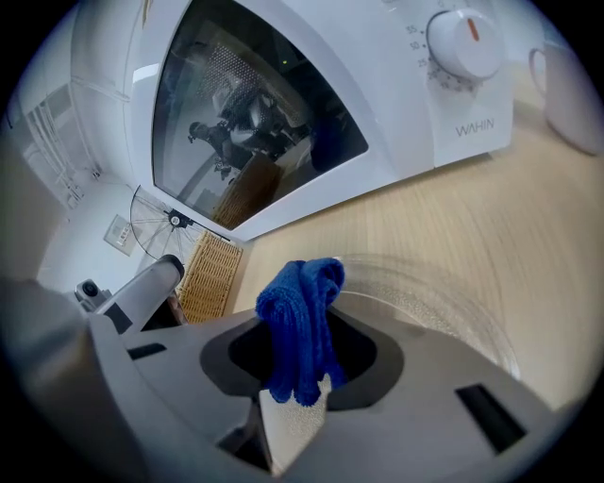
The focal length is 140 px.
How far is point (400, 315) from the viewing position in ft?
0.25

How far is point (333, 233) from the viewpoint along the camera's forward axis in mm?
155

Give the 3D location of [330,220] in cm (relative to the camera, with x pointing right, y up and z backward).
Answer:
(3.3, 2.1, -16.8)

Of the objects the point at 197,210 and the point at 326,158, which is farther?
the point at 197,210

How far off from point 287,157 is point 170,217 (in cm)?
129.3

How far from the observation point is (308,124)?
0.09 meters

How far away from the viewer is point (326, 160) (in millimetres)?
111

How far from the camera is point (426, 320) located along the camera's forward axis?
6.4 centimetres

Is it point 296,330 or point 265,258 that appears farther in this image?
point 265,258

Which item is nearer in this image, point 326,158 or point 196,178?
point 326,158

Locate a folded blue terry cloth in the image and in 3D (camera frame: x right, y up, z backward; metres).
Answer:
[301,329], at (-0.001, -0.053, -0.075)

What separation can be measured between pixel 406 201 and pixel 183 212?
0.35m

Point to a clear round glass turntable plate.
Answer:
[453,302]

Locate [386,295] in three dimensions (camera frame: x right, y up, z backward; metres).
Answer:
(0.059, -0.041, -0.089)

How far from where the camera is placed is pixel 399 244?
0.327 ft

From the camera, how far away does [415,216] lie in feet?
0.33

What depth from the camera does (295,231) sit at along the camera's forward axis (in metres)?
0.21

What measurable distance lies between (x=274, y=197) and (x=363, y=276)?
0.13 meters

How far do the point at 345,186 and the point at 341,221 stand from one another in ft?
0.14
